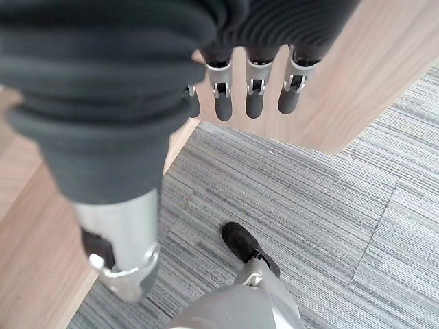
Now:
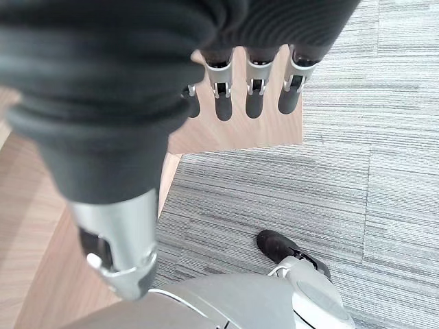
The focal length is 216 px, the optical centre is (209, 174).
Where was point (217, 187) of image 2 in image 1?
[230, 168]
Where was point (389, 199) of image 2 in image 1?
[395, 236]
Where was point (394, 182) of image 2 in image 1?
[406, 222]
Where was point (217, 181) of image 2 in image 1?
[232, 161]
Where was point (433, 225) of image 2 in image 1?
[425, 271]
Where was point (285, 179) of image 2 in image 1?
[302, 183]
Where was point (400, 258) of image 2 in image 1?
[385, 291]
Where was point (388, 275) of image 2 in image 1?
[368, 302]
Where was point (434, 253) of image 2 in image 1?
[416, 296]
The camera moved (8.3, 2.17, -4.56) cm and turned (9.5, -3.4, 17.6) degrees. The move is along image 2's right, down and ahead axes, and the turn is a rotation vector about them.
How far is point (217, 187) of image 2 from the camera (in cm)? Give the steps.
Match in image 1: (230, 168)
Lens distortion: small
Corrected for the turn = (230, 168) rotated by (-9.5, 3.4, -17.6) degrees = (246, 195)
Shift in x = 246 − 217 = 29 px
Pixels from centre = 246 − 209 = 37 px
Depth = (focal length × move right − pixels from centre × move ahead) ÷ shift = (216 × 8.3 − 37 × (-4.56)) ÷ 29 = (1792.8 − (-168.72)) ÷ 29 = 1961.52 ÷ 29 = 67.6 cm
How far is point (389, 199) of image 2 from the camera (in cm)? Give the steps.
Match in image 1: (395, 236)
Lens distortion: small
Corrected for the turn = (395, 236) rotated by (-9.5, 3.4, -17.6) degrees = (444, 212)
Shift in x = 444 − 389 = 55 px
Pixels from centre = 444 − 209 = 235 px
Depth = (focal length × move right − pixels from centre × move ahead) ÷ shift = (216 × 8.3 − 235 × (-4.56)) ÷ 55 = (1792.8 − (-1071.6)) ÷ 55 = 2864.4 ÷ 55 = 52.1 cm
